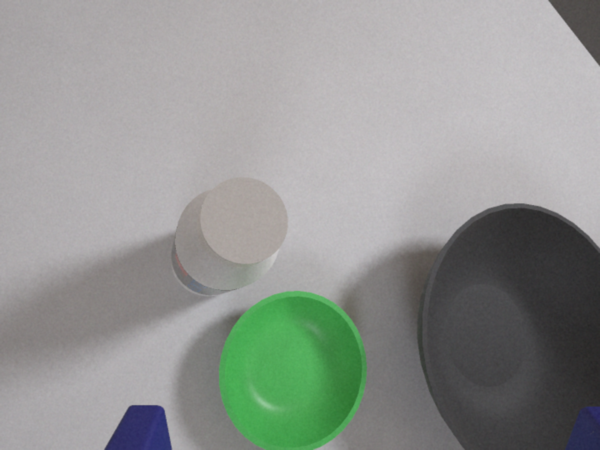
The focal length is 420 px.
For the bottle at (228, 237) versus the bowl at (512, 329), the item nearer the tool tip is the bottle.
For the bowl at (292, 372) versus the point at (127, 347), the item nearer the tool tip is the bowl at (292, 372).
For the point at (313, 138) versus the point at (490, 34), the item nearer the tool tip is the point at (313, 138).
